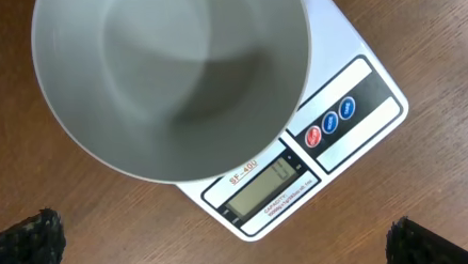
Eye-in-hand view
Query: Relative to the gripper, how far over to the left or right is the white scale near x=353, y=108?
Result: 8.1 cm to the right
Query: how far are the fingertips from the display?
Result: 14.8 cm
Query: how far till the fingertips are even with the white scale
Result: 13.6 cm
